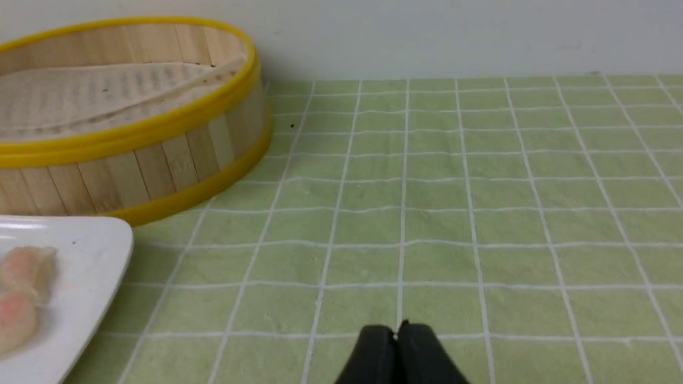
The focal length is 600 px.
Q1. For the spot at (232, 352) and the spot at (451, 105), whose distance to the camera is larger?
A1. the spot at (451, 105)

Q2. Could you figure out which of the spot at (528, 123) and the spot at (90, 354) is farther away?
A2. the spot at (528, 123)

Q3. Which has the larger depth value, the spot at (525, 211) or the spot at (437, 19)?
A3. the spot at (437, 19)

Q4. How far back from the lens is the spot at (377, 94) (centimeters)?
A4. 58.2 centimeters

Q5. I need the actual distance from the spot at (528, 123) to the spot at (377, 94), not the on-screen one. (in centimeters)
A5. 14.9 centimeters

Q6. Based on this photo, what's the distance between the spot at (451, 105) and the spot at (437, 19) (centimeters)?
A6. 8.8 centimeters

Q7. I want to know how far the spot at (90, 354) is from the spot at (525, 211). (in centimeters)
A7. 28.3 centimeters

